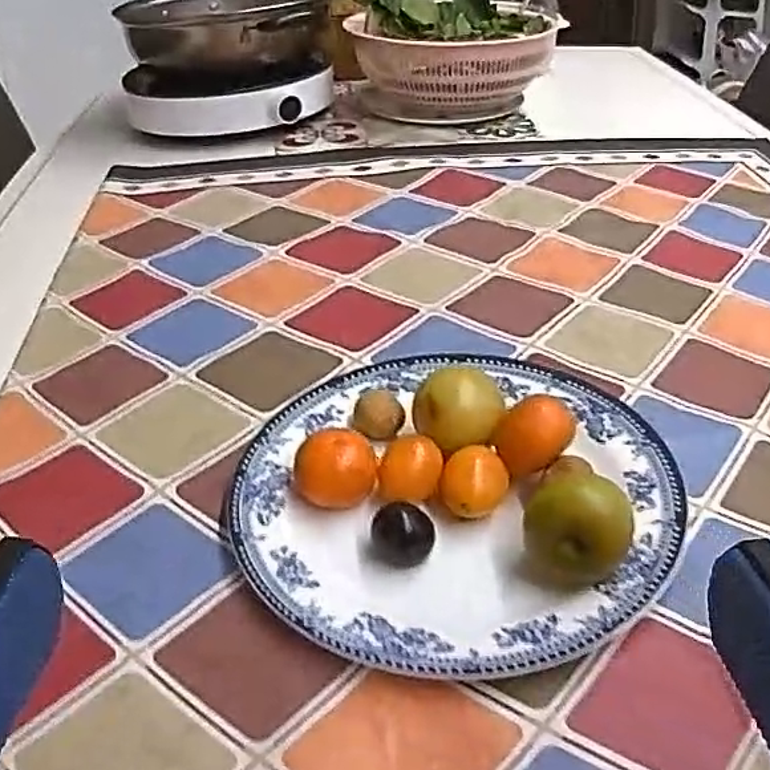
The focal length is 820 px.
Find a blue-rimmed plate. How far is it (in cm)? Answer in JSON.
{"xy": [471, 611], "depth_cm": 33.1}
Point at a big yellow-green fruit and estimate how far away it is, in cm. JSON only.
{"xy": [457, 408], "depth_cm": 39.3}
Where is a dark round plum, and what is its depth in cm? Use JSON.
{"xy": [405, 533], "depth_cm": 34.9}
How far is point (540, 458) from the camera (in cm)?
37.9
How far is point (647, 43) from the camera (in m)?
2.330
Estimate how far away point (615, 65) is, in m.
1.168
